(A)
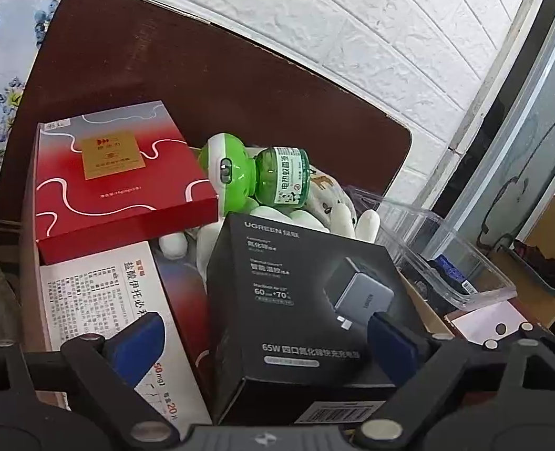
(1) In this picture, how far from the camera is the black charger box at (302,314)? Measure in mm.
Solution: About 163 millimetres
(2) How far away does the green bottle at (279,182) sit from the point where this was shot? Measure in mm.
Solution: About 275 millimetres
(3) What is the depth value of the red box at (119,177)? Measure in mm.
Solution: About 216 millimetres
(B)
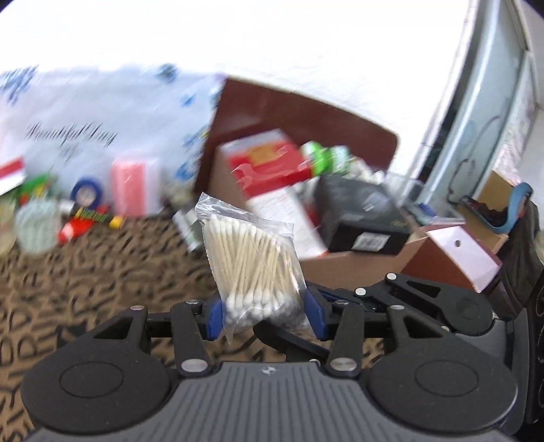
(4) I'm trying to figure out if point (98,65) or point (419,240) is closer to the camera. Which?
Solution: Point (98,65)
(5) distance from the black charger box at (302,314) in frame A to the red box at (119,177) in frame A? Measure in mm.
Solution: About 134 millimetres
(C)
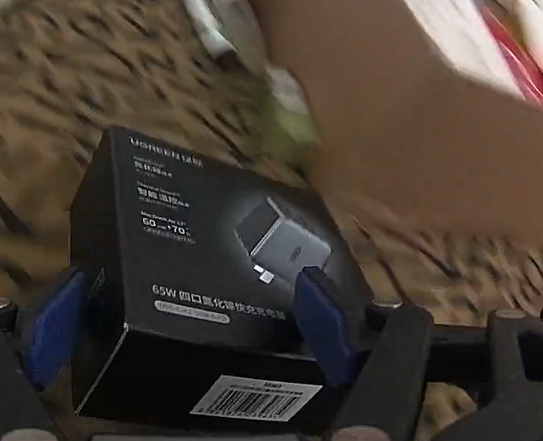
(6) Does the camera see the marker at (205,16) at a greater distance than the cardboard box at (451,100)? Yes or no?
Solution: Yes
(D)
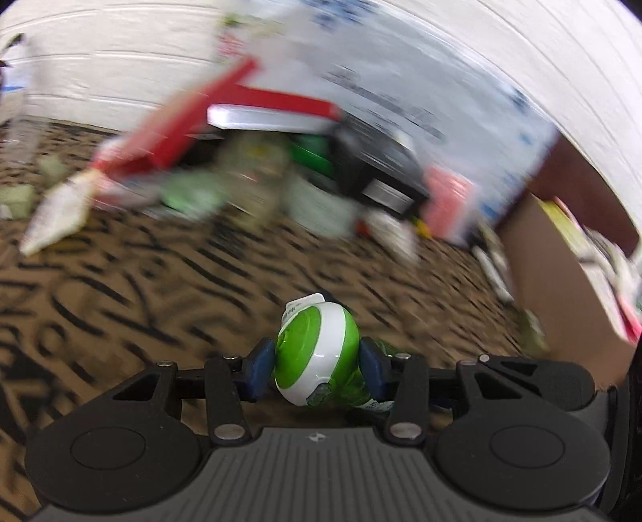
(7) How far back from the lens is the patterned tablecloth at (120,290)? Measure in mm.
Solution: About 178 millimetres
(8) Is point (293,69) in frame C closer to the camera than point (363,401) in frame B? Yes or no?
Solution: No
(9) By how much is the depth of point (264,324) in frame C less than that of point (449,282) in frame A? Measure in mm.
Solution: 422 millimetres
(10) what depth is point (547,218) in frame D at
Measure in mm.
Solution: About 330 millimetres
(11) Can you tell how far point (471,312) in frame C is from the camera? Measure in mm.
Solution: About 319 millimetres
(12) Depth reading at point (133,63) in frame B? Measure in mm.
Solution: About 273 millimetres
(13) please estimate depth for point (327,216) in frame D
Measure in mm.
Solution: About 293 millimetres
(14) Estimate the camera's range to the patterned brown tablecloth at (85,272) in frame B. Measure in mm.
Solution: About 266 millimetres
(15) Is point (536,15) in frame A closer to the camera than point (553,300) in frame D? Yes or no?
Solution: No
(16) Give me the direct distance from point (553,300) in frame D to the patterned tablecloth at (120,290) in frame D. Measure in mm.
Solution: About 463 millimetres
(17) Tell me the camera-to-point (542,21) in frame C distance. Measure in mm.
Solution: About 316 millimetres
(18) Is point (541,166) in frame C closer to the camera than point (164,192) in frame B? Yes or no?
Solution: Yes
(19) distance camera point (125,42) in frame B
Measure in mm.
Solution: About 262 millimetres
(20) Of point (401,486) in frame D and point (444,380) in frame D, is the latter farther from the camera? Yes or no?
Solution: Yes
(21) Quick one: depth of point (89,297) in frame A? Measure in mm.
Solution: About 176 millimetres
